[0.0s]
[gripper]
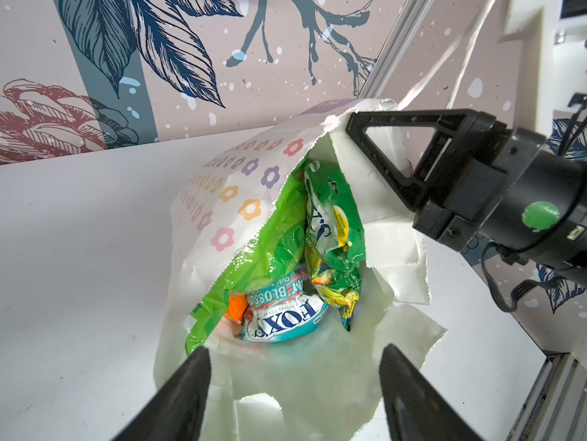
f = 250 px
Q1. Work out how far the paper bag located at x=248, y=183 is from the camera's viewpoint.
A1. Roughly 14.7 centimetres

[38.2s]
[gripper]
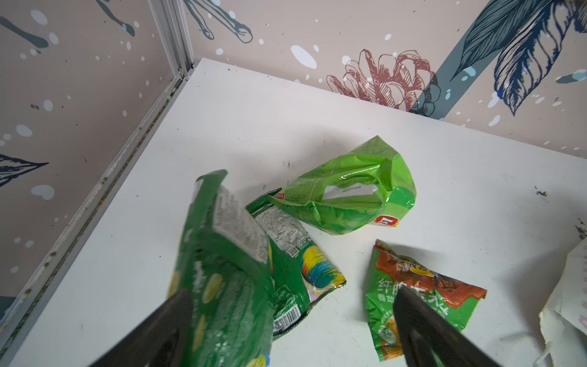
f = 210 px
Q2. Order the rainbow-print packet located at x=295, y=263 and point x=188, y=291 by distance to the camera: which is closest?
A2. Point x=188, y=291

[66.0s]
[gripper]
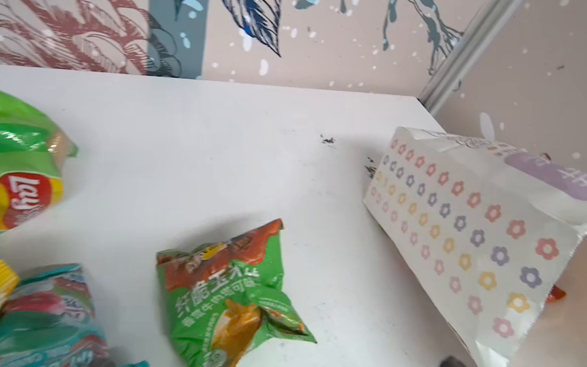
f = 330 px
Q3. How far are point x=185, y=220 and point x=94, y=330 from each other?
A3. Roughly 15.2 centimetres

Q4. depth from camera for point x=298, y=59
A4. Roughly 62.5 centimetres

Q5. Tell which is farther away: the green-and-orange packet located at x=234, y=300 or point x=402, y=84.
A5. Point x=402, y=84

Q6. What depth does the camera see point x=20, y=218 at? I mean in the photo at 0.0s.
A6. Roughly 34.9 centimetres

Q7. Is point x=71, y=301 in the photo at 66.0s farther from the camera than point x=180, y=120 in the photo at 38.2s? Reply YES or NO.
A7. NO

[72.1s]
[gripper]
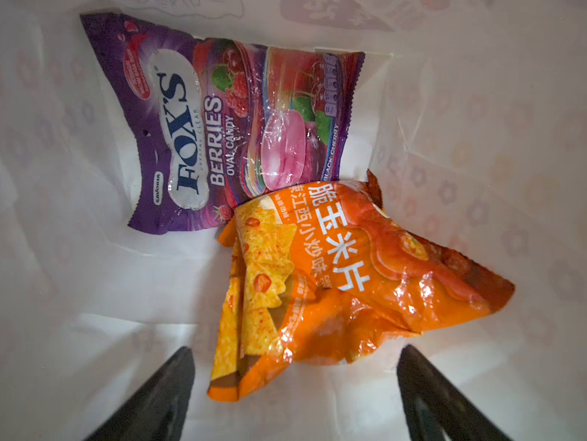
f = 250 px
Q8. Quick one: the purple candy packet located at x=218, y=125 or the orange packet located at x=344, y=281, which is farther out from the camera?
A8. The purple candy packet

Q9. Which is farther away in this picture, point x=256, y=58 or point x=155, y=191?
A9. Point x=155, y=191

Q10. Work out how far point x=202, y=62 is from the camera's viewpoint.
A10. Roughly 14.4 centimetres

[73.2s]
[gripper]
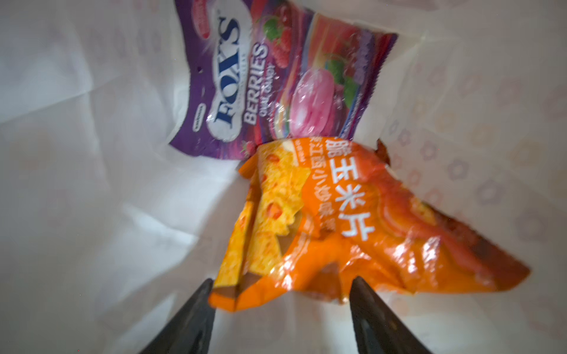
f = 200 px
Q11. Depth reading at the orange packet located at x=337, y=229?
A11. Roughly 11.5 centimetres

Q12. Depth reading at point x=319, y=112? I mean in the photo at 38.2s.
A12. Roughly 44.3 centimetres

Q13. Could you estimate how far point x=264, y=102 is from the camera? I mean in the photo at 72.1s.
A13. Roughly 15.8 centimetres

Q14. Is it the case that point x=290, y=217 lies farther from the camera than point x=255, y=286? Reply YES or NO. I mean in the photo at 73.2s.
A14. YES

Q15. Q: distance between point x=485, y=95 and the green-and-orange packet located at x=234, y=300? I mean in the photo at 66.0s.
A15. Roughly 71.0 centimetres

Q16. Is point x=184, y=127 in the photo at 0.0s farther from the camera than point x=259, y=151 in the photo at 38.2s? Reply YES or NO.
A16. YES

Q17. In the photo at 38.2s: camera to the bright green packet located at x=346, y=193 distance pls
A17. Roughly 22.6 centimetres

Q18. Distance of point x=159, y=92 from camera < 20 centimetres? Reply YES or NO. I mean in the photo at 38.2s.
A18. NO

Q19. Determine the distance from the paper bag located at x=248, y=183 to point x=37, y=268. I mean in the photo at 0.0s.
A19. Roughly 36.6 centimetres

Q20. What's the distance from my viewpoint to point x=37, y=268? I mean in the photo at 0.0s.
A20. Roughly 32.6 centimetres

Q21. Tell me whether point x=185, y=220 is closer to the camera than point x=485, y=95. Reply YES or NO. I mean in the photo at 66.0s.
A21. YES

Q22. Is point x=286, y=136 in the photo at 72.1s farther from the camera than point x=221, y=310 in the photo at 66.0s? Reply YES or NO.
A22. NO

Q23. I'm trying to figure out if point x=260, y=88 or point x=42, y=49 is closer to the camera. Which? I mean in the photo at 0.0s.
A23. Point x=42, y=49

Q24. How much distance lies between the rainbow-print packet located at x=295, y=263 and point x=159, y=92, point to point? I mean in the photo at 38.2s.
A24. Roughly 44.5 centimetres

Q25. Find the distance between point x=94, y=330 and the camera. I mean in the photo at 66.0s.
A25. Roughly 23.0 centimetres

